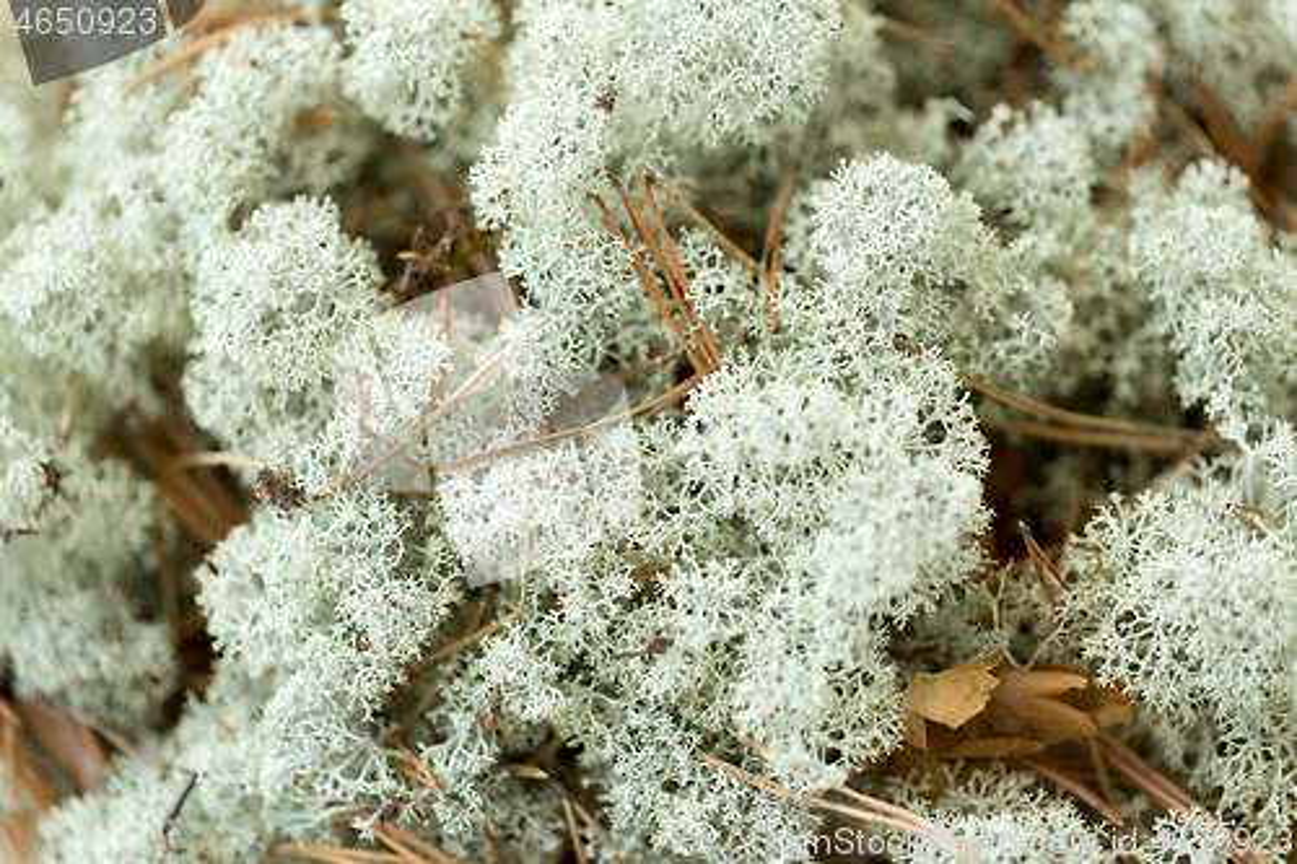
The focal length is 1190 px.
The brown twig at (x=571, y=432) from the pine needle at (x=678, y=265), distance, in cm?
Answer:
3.6 cm
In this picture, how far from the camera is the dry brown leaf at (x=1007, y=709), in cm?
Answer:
20.6 cm
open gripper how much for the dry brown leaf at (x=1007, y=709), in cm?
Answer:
1.7 cm
